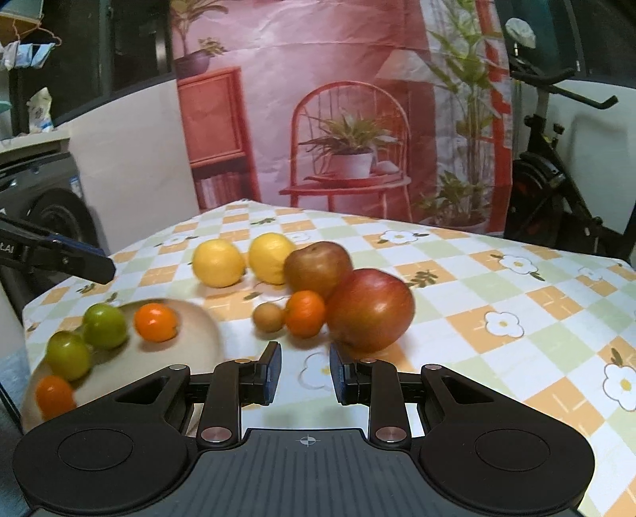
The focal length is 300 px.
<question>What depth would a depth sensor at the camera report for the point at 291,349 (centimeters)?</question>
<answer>23.5</answer>
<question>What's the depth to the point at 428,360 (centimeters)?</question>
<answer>20.2</answer>
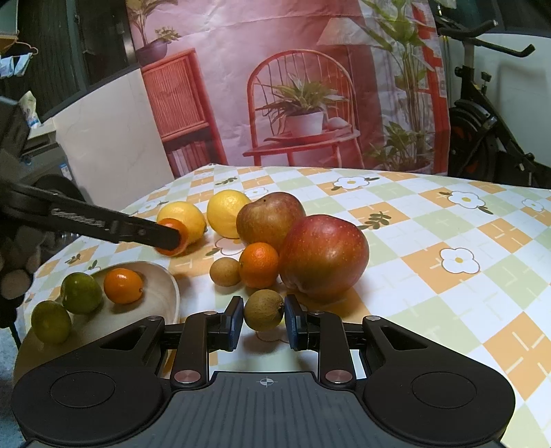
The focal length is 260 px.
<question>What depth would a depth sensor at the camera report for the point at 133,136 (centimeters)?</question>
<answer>106.5</answer>
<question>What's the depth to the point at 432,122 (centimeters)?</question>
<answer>87.3</answer>
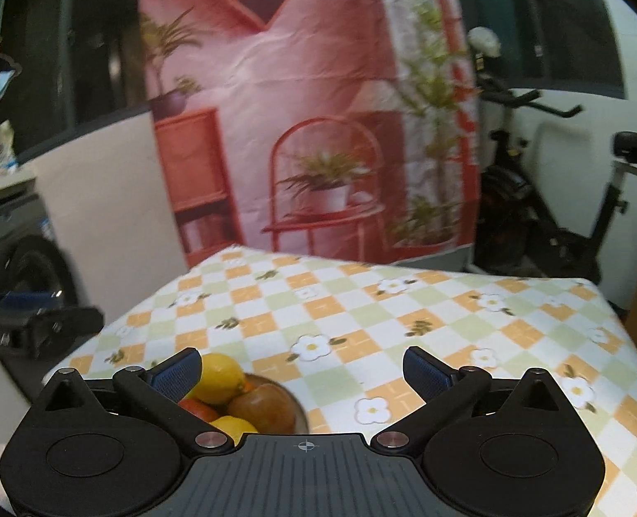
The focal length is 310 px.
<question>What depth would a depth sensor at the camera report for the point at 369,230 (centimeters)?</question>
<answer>115.8</answer>
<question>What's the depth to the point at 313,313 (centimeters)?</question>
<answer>48.7</answer>
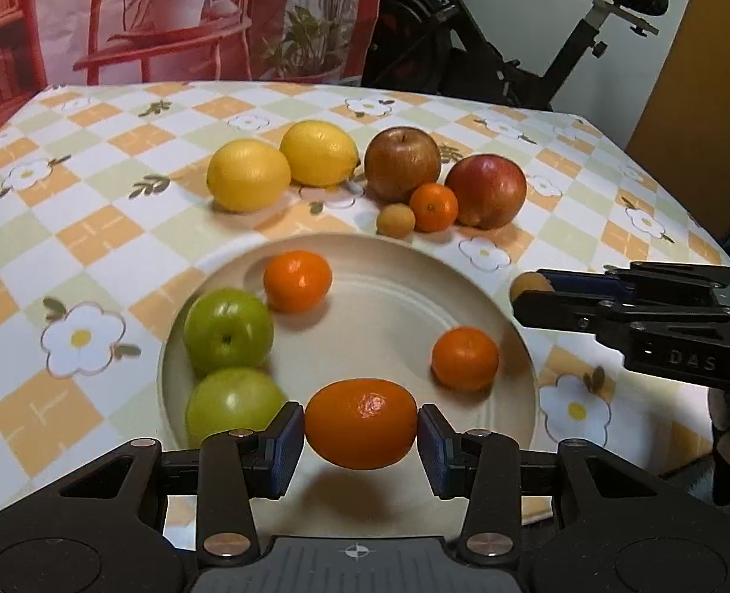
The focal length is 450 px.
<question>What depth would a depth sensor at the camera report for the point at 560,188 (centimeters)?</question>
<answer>45.2</answer>
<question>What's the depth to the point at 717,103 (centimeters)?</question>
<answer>64.7</answer>
